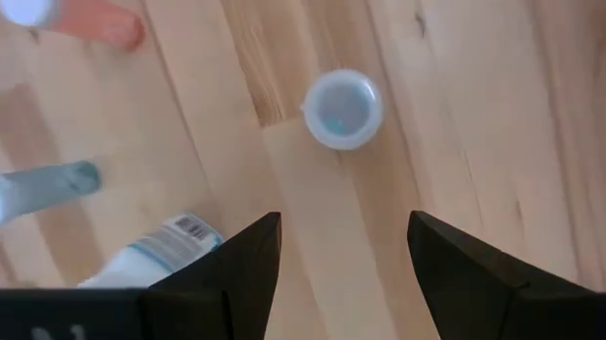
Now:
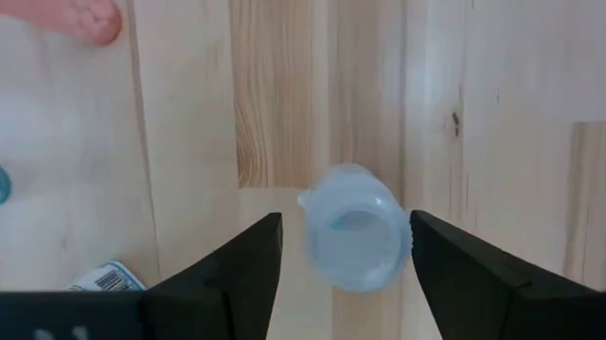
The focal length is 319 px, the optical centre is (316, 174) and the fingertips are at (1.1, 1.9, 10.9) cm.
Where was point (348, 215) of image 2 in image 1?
[341, 103]
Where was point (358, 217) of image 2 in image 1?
[349, 99]
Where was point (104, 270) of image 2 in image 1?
[178, 217]
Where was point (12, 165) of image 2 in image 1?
[97, 160]
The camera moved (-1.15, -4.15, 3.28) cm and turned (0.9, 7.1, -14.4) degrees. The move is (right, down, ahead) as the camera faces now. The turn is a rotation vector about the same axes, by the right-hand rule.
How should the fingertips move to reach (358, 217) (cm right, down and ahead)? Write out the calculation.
In image 1: (349, 99)
Lens distortion: small
Without the rotation = (349, 99) rotated by (-0.9, -7.1, 14.4) degrees = (326, 110)
Parallax in y = 110 - 217 = -107 px
Pixels from centre = 110 - 174 = -64 px
Depth = (focal length * move down - pixels from centre * move ahead) / parallax = (319 * (-4.15) - (-64) * 3.28) / (-107) = (-1323.85 - (-209.92)) / (-107) = -1113.93 / (-107) = 10.4 cm
Right of the camera = (x - centre x) * depth / focal length = (358 - 316) * 10.4 / 319 = 1.4 cm
Down from the camera = (y - centre y) * depth / focal length = (217 - 174) * 10.4 / 319 = 1.4 cm
From the fingertips = (right, down, depth) - fingertips = (1.4, 1.4, 10.4) - (1.1, 1.9, 10.9) = (0.3, -0.5, -0.5) cm
If I closed now, would that point be between the fingertips? yes
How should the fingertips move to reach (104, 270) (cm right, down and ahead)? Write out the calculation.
In image 1: (178, 217)
Lens distortion: small
Without the rotation = (178, 217) rotated by (-0.9, -7.1, 14.4) degrees = (121, 182)
Parallax in y = 182 - 270 = -88 px
Pixels from centre = 182 - 174 = 8 px
Depth = (focal length * move down - pixels from centre * move ahead) / parallax = (319 * (-4.15) - 8 * 3.28) / (-88) = (-1323.85 - 26.24) / (-88) = -1350.09 / (-88) = 15.3 cm
Right of the camera ~ -10.3 cm
Down from the camera ~ 4.7 cm
From the fingertips = (right, down, depth) - fingertips = (-10.3, 4.7, 15.3) - (1.1, 1.9, 10.9) = (-11.4, 2.8, 4.4) cm
If I closed now, would that point be between the fingertips? no
